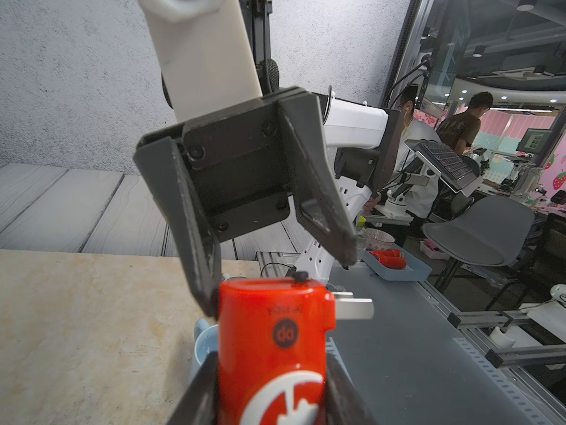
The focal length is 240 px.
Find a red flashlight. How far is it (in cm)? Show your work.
Position in the image: (273, 329)
Endpoints: (218, 348), (325, 348)
Size in the image = 325 − 218 = 107 px
True size ≈ 3.2 cm
Depth = focal length × true size ÷ size in the image = 240 × 3.2 ÷ 107 = 7.2 cm
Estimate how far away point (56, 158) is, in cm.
58.9
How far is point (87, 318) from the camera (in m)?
0.476
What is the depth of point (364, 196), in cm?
41.4
